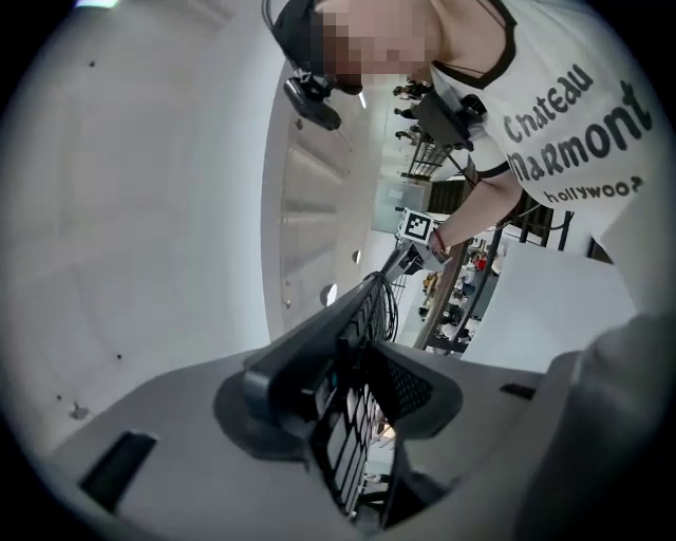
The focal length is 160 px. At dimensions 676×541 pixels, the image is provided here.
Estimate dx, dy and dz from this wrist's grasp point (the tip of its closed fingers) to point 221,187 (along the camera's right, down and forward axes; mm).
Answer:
(-869, -650, 860)

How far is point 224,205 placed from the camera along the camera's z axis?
1.03m

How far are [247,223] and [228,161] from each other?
0.49 metres

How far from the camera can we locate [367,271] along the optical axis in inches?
272.60

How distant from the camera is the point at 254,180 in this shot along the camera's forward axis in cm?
92.2

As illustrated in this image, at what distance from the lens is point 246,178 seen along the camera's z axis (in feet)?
3.05

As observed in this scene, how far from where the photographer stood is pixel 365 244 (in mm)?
6927

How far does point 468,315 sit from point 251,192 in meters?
1.61

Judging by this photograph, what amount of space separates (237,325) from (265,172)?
157.1 centimetres

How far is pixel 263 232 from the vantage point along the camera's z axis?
1.06 m

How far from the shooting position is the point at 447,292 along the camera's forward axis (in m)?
0.79

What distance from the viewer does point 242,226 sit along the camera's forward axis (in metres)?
1.07

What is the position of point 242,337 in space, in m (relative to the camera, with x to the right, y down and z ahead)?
(-1.095, 0.819, 1.616)

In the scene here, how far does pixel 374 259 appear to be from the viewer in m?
6.76

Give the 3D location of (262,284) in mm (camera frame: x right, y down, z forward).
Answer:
(-573, 135, 1167)

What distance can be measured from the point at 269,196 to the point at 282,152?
0.36 meters

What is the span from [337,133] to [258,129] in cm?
392.3

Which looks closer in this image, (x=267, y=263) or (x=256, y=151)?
(x=256, y=151)

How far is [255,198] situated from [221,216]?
15.32 inches

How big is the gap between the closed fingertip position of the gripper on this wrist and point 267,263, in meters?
1.20

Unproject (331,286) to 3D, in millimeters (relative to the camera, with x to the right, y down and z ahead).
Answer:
(-104, 364, 2940)
